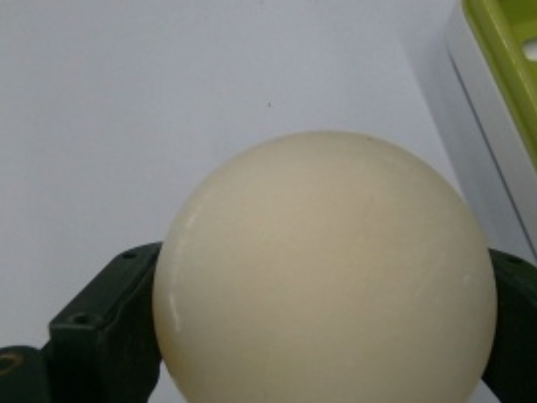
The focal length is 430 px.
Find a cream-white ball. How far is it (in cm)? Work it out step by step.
Location: (326, 291)
Endpoints: (154, 302), (494, 302)
Apparent size = 494 - 154 = 340 px
Physical size: about 6.1 cm
Depth = focal length * physical size / apparent size = 430 * 6.1 / 340 = 7.7 cm
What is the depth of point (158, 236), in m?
0.172
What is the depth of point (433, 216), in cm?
7.4
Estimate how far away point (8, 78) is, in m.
0.194
